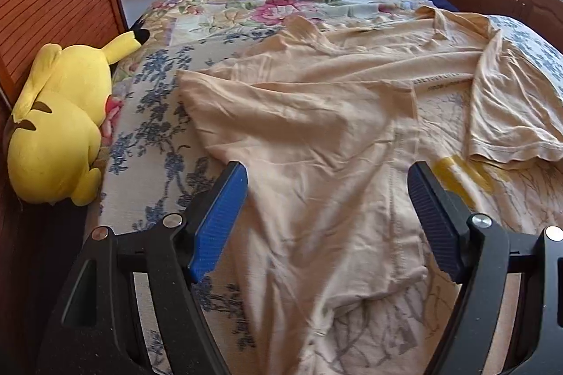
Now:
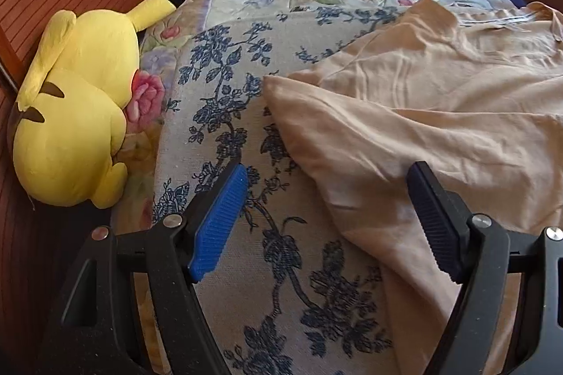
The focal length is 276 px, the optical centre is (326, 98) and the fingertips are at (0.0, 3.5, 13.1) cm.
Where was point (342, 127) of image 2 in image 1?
[210, 91]
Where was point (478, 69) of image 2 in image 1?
[330, 59]
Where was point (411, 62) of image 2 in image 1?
[273, 58]
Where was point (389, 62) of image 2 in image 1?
[257, 59]
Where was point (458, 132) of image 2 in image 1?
[289, 94]
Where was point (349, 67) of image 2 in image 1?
[230, 64]
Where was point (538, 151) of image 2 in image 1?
[367, 105]
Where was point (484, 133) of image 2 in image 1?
[312, 94]
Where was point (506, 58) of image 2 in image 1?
[362, 49]
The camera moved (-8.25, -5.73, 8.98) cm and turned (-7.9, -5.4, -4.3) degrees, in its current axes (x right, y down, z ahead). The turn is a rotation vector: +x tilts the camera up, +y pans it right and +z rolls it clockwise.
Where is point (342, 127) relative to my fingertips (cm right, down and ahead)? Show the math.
In image 1: (210, 91)
Lens distortion: too large to triangulate
Depth by eye ≈ 13.0 cm
Right of the camera = (x − centre x) × depth ÷ focal length = (342 − 326) × 13.0 ÷ 276 = 0.8 cm
Down from the camera = (y − centre y) × depth ÷ focal length = (127 − 98) × 13.0 ÷ 276 = 1.4 cm
From the fingertips = (right, down, depth) − fingertips = (0.8, 1.4, 13.0) − (0.0, 3.5, 13.1) = (0.8, -2.1, -0.1) cm
Between the fingers? no
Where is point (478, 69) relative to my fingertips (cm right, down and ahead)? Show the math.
In image 1: (330, 59)
Lens distortion: too large to triangulate
Depth by eye ≈ 19.3 cm
Right of the camera ≈ 12.0 cm
Down from the camera ≈ -2.3 cm
From the fingertips = (right, down, depth) − fingertips = (12.0, -2.3, 19.3) − (0.0, 3.5, 13.1) = (12.0, -5.8, 6.2) cm
Between the fingers? no
